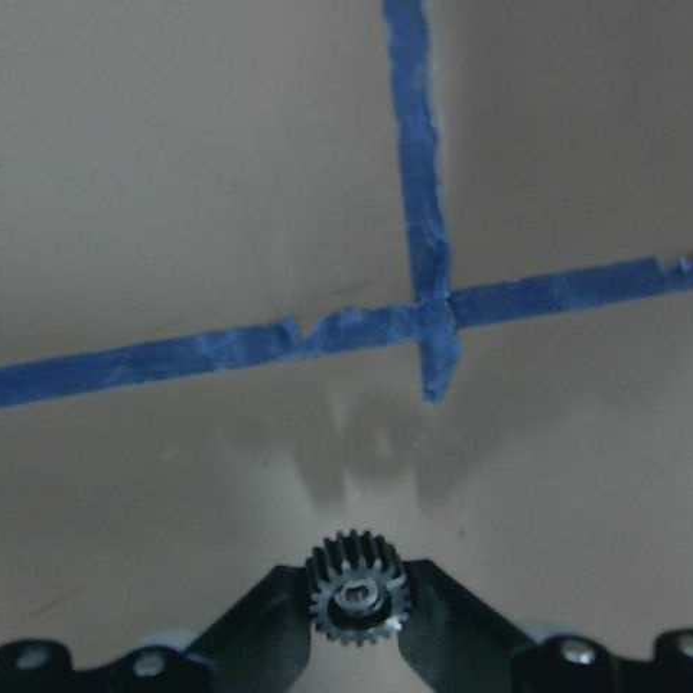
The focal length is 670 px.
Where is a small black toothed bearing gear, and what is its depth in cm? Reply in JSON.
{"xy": [357, 578], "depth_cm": 14.0}
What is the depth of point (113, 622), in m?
0.19
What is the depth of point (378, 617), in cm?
14.1
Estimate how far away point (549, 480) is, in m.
0.19
